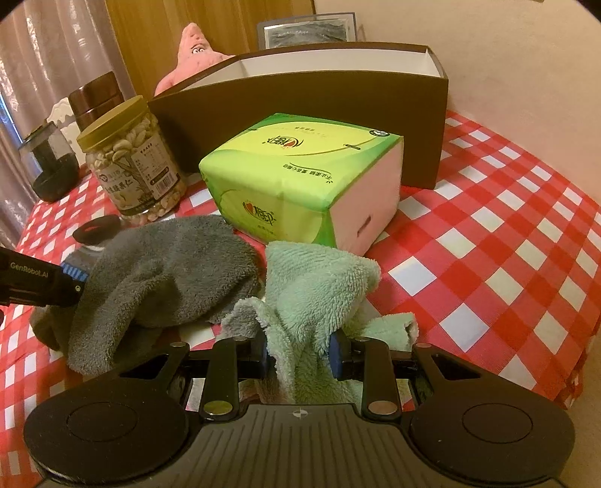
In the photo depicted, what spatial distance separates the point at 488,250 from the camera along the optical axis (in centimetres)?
19.8

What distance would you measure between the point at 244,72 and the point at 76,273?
44.1 centimetres

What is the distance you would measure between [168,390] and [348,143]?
0.17 meters

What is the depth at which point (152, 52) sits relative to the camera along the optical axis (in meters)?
0.45

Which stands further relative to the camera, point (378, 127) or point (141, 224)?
point (141, 224)

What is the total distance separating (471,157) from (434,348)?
0.31 metres

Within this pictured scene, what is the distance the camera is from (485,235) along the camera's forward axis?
0.686 feet

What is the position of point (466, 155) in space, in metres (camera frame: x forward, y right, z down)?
(0.292, 0.211, -0.131)

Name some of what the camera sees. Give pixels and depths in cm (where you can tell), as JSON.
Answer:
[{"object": "red-and-white checked worktop", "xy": [507, 240], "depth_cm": 20.0}, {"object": "grey sock", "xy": [161, 270]}]

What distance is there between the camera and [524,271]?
177 mm

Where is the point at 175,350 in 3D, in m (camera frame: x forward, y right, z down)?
(0.082, -0.041, 0.030)

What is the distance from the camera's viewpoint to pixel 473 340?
15.4 centimetres

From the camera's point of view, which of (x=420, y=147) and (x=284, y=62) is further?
(x=284, y=62)

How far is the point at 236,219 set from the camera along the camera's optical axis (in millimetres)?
234

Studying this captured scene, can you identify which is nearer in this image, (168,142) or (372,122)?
(372,122)

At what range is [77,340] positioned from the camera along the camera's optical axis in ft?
0.51

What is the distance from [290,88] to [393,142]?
0.379 feet

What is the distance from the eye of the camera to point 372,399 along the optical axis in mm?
60
